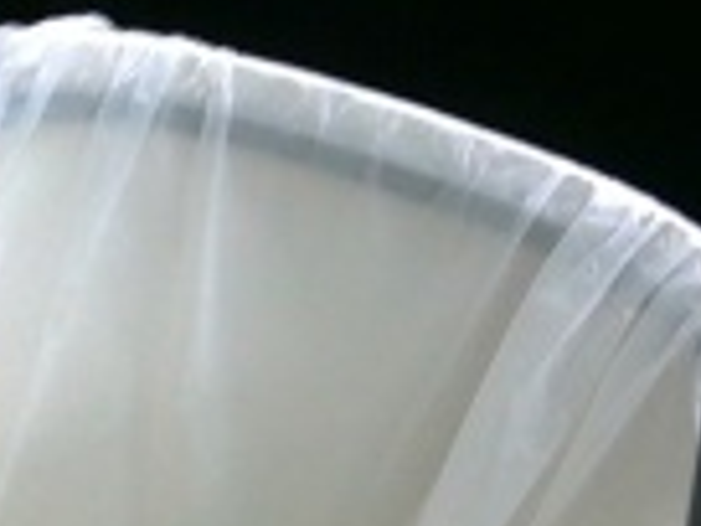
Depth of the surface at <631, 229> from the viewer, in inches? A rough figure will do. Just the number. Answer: 9
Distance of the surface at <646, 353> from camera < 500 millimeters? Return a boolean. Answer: true
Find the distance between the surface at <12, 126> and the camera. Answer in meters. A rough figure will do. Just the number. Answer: 0.25
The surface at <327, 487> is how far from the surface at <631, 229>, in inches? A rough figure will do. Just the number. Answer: 4
